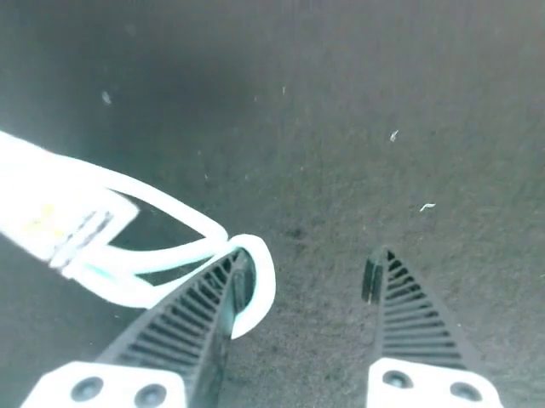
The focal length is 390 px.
- please estimate depth for the surface at [131, 135]
- In this image, the depth of the surface at [131, 135] is roughly 0.280 m.
- Between the surface at [52, 149] and the surface at [131, 135], how far is it?
- The distance of the surface at [131, 135] from the surface at [52, 149] is about 0.058 m.
- How far into the scene is the surface at [483, 93], counting from the camera?
- Measured from the camera, the surface at [483, 93] is 0.258 m away.
